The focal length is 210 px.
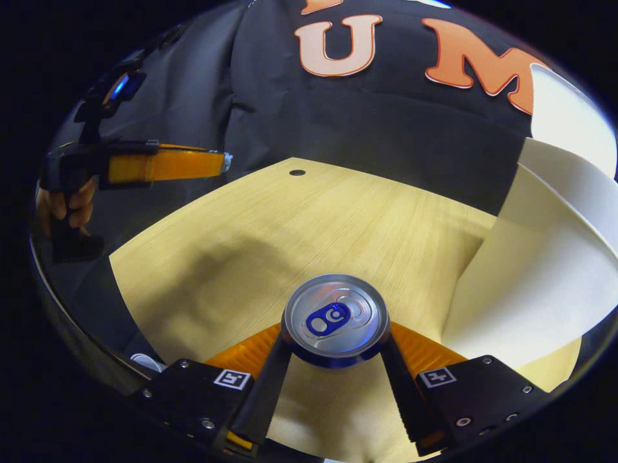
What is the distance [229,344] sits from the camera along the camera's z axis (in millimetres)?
226

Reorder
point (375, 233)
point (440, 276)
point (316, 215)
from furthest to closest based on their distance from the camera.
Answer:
1. point (316, 215)
2. point (375, 233)
3. point (440, 276)

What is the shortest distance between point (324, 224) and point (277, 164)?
437 millimetres

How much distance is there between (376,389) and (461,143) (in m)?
0.601

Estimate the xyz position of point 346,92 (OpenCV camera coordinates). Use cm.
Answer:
(9.2, -46.2, 46.4)

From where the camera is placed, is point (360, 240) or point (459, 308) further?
point (360, 240)

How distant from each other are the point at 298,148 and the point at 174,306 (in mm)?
723

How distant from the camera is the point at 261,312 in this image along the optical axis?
269mm

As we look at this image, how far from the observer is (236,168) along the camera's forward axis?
73.0 cm

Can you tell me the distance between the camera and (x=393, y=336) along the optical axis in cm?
11.1

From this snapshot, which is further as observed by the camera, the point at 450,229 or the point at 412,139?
the point at 412,139

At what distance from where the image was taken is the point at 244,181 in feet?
2.079

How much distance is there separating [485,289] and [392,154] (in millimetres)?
512

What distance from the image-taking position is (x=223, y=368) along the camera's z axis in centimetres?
7.8

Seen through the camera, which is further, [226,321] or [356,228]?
[356,228]

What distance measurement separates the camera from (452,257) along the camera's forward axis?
330 mm

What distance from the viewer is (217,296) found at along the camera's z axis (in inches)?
11.41

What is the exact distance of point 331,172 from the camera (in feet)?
2.150

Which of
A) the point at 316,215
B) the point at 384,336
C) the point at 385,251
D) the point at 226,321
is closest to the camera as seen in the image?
the point at 384,336

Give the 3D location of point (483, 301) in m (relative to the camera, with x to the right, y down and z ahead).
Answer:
(0.180, 0.083, 0.144)

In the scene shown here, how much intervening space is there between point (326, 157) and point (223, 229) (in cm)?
47.9

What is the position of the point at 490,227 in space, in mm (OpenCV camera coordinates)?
(484, -16, 393)

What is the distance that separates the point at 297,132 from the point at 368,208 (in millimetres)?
458
